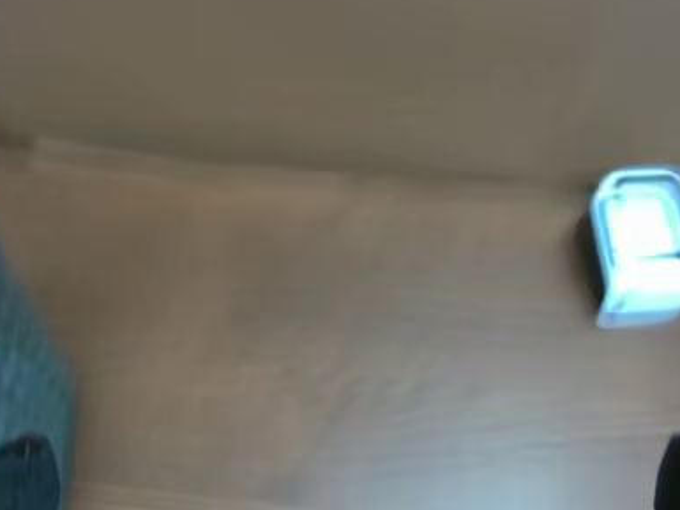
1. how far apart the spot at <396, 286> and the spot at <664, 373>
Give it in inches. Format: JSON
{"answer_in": 10.8}
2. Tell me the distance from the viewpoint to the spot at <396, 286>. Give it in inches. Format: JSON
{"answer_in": 23.9}
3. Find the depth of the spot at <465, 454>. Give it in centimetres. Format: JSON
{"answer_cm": 50.1}
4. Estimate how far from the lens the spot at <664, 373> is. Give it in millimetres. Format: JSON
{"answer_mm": 544}
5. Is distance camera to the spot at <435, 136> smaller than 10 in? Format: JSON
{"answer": false}
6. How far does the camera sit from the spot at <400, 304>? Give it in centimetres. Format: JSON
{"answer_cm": 59.3}
